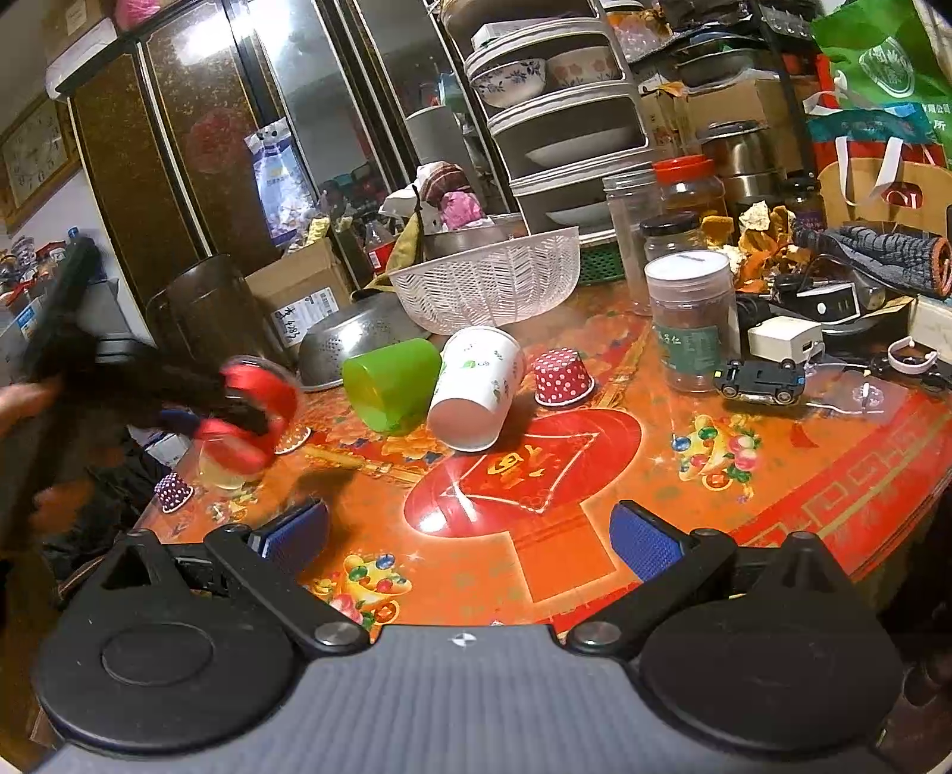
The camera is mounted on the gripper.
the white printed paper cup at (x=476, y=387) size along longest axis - 10 centimetres
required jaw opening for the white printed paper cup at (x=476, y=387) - 5 centimetres
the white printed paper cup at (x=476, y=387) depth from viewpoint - 30 centimetres
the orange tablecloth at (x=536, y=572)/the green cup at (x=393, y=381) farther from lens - The green cup
